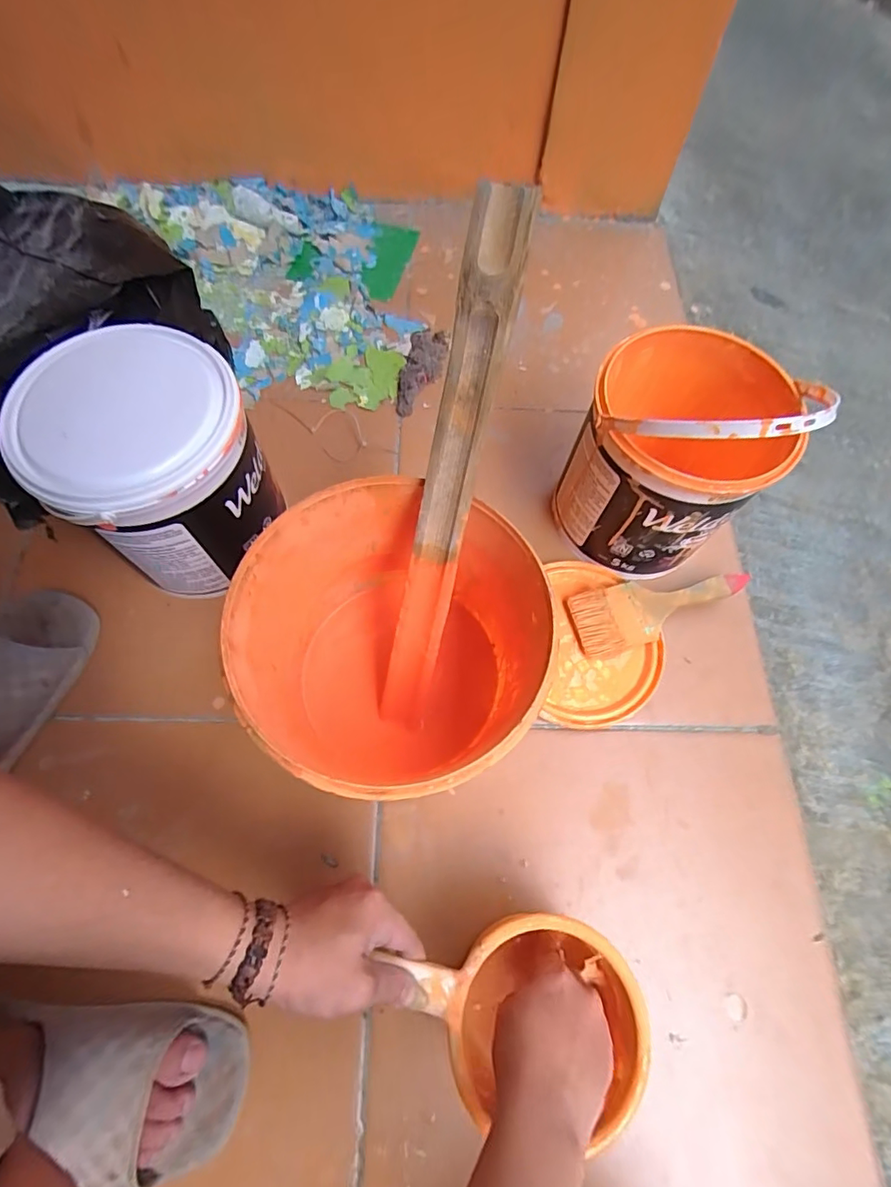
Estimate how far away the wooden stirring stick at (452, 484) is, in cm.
37.8
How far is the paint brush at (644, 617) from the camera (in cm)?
54.4
